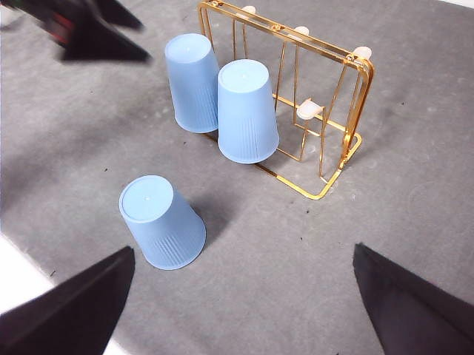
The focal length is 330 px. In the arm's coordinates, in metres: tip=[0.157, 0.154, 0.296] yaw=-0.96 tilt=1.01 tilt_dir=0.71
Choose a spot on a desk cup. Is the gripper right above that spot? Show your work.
Desk cup: pixel (161, 224)
Where the gripper would land: below the picture
Gap right in the picture: about -0.109 m
Gap up in the picture: about 0.109 m
Picture right, in the arm's axes = (cos(yaw), sin(yaw)) = (cos(-0.96), sin(-0.96)) = (0.574, -0.819)
Picture up, in the arm's axes = (-sin(yaw), cos(yaw)) = (0.819, 0.574)
Move = gap right * picture right + gap up * picture up = -0.109 * (0.574, -0.819) + 0.109 * (0.819, 0.574) = (0.027, 0.152) m
New position = tip + move = (0.157, 0.154) + (0.027, 0.152) = (0.184, 0.306) m
Distance to move = sqrt(0.027^2 + 0.152^2) = 0.154 m
Lined up (within 0.02 m)? 0.154 >= 0.02, so no
